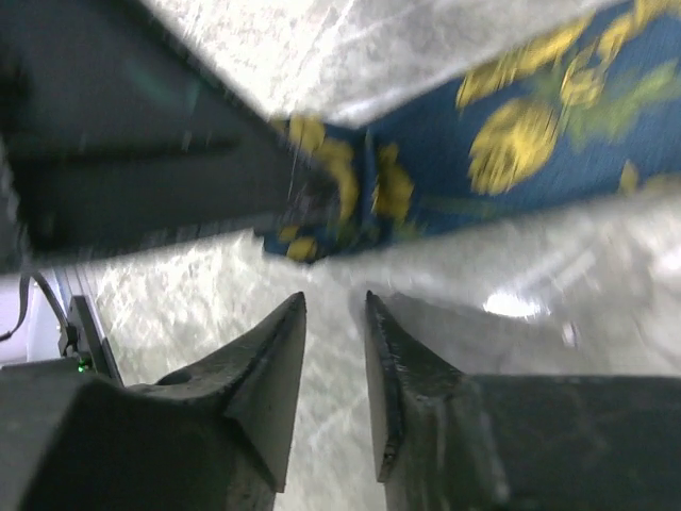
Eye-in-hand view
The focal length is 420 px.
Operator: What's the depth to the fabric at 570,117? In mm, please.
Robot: 103
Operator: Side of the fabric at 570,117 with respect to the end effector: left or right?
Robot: right
